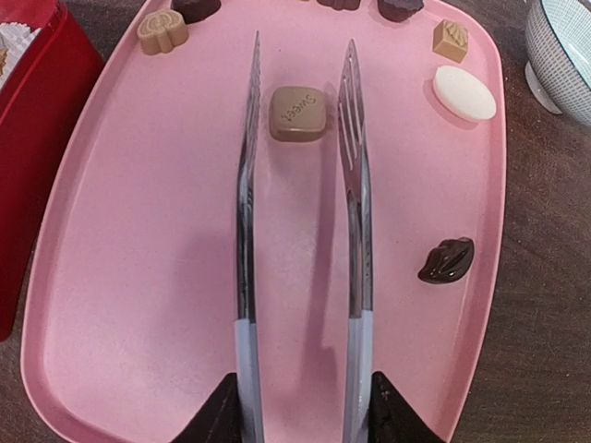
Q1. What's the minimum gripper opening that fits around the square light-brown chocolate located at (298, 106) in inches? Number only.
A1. 1.0

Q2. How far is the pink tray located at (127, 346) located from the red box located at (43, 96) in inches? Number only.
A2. 4.8

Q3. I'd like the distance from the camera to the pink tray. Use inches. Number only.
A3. 4.8

